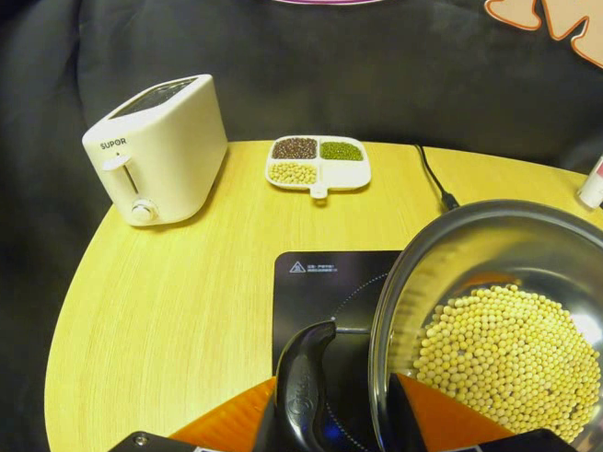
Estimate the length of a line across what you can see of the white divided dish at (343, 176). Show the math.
Physical span: about 16.0 cm
Opposite edges: (266, 164), (370, 169)
Span in pixels = sqrt((370 - 266)^2 + (169 - 164)^2) = 104 px
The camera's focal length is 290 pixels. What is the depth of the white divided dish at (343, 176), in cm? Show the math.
Distance = focal length * physical span / span in pixels = 290 * 16.0 / 104 = 44.6 cm
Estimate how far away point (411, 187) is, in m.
0.438
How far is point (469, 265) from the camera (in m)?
0.208
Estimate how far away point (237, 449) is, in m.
0.073
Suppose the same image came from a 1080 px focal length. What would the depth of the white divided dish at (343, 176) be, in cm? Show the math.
Distance = focal length * physical span / span in pixels = 1080 * 16.0 / 104 = 166.2 cm
